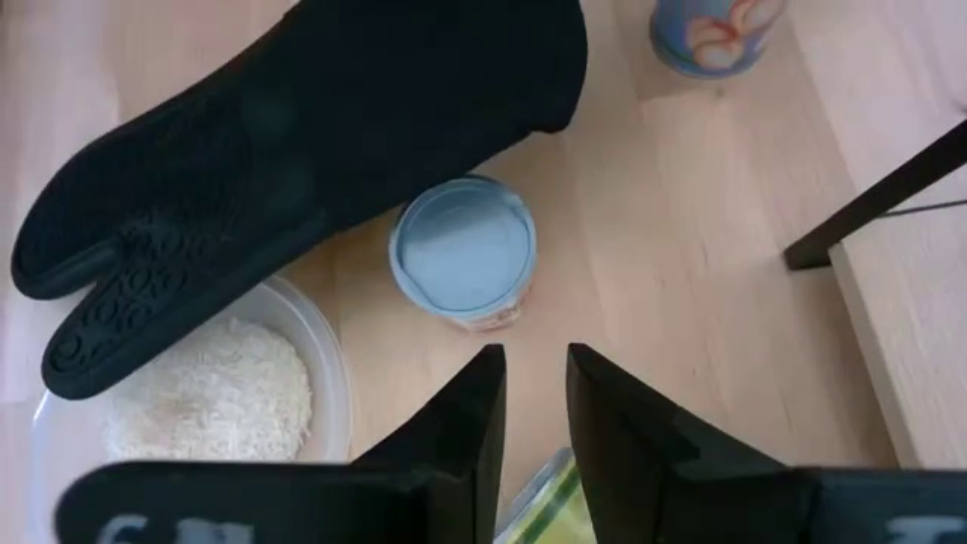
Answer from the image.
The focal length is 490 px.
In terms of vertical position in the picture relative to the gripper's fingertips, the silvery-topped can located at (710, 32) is further up.
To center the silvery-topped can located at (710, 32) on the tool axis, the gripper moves 10 centimeters right and 9 centimeters up.
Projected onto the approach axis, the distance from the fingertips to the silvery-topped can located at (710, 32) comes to 18 centimeters.
